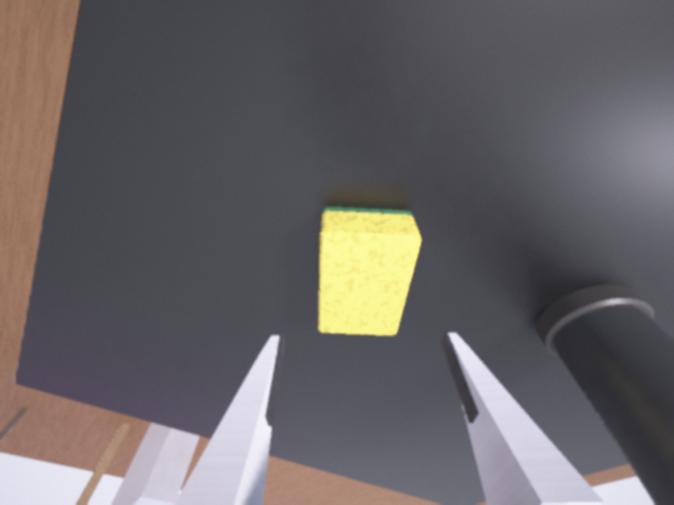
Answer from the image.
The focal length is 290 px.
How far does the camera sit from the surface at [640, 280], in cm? ~26.0 centimetres.
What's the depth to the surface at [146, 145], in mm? ~196 millimetres.
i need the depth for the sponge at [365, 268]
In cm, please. ~20.8 centimetres.
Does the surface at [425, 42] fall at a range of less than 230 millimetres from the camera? Yep.
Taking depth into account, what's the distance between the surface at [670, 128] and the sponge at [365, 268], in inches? ~8.3 inches.
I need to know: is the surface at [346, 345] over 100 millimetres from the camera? Yep.
